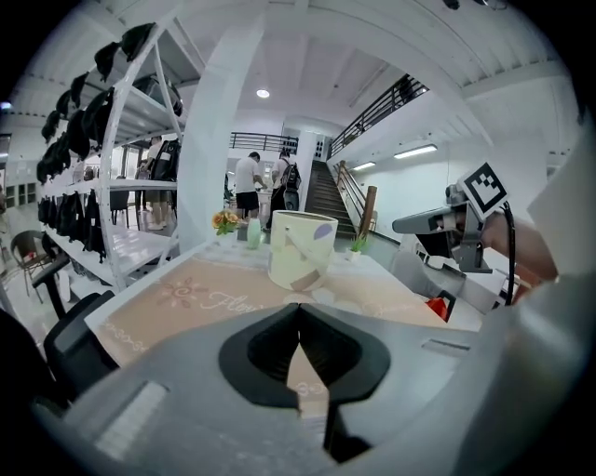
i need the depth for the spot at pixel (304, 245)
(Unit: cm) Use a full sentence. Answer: In this image, the depth of the spot at pixel (304, 245) is roughly 30.8 centimeters.
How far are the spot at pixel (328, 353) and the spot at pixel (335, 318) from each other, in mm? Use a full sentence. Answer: The vector from the spot at pixel (328, 353) to the spot at pixel (335, 318) has a length of 23 millimeters.
